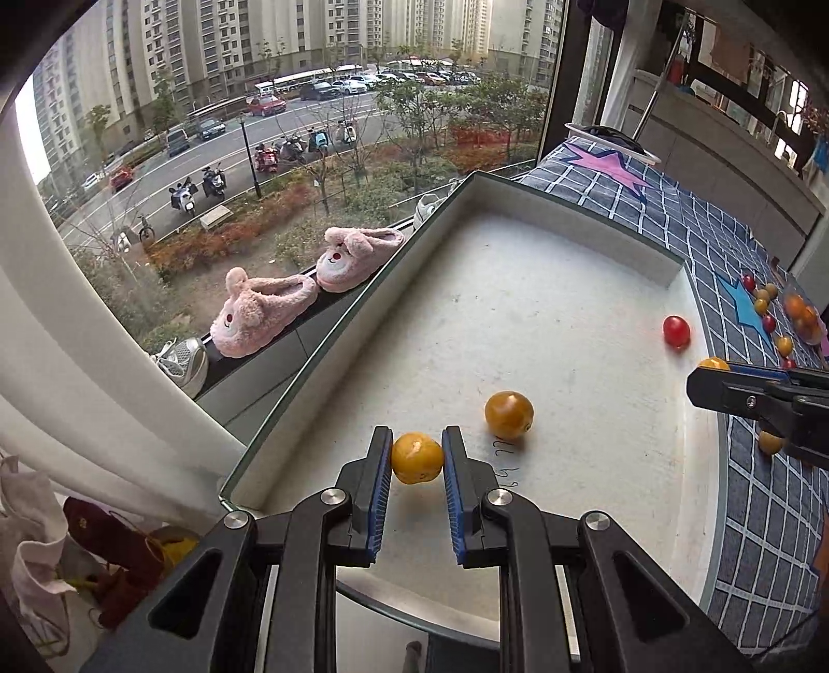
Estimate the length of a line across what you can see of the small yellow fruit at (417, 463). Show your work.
Actual size: about 1.8 cm
Edge pixels: (413, 432), (420, 482)
Size in the image = sqrt((420 - 413)^2 + (482 - 432)^2) = 50 px
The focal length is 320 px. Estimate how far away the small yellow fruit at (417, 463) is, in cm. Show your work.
Distance from the camera = focal length * actual size / size in the image = 320 * 1.8 / 50 = 11.5 cm
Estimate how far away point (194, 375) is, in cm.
51.7
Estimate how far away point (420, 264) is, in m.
0.20
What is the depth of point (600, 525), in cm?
6.1
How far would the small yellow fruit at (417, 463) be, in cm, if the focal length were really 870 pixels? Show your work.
Distance from the camera = focal length * actual size / size in the image = 870 * 1.8 / 50 = 31.3 cm
